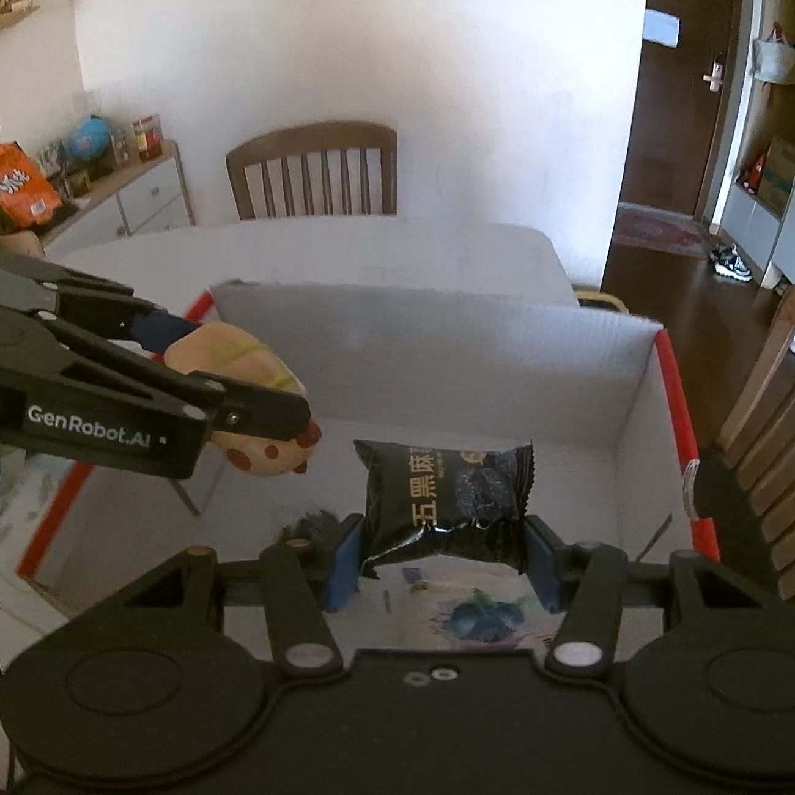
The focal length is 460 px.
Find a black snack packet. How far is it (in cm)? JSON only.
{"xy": [457, 503], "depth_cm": 13.4}
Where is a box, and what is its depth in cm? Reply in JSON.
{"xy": [783, 158], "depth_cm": 156.6}
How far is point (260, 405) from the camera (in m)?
0.146
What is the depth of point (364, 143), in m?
0.986
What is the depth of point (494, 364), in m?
0.268
